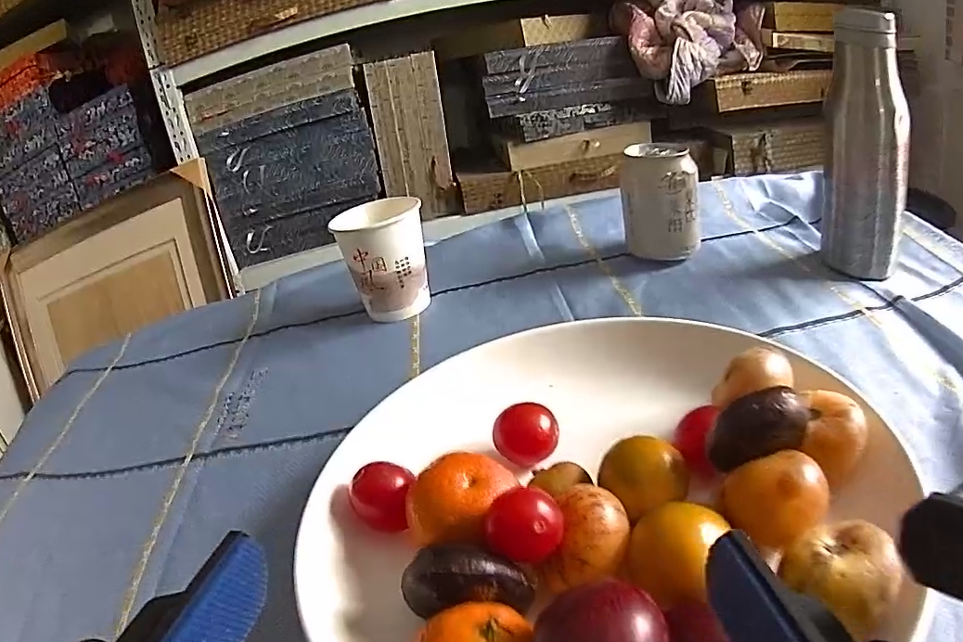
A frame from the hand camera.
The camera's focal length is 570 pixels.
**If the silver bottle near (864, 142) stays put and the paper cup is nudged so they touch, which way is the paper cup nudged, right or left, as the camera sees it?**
right

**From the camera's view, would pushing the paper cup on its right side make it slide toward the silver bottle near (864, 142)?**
no

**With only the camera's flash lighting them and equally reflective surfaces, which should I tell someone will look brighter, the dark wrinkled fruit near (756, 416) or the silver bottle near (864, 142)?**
the dark wrinkled fruit

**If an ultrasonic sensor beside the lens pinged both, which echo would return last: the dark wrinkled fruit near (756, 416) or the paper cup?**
the paper cup

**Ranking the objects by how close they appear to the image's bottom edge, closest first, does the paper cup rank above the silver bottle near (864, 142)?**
yes

